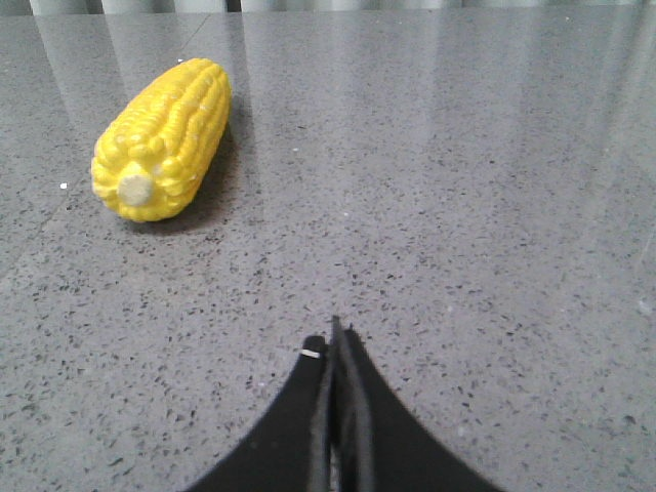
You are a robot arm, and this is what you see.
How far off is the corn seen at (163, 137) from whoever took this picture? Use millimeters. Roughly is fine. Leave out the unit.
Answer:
223
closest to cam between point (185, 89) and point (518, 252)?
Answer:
point (518, 252)
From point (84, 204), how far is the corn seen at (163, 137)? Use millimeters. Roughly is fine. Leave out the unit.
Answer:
73
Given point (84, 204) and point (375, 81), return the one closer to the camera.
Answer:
point (84, 204)
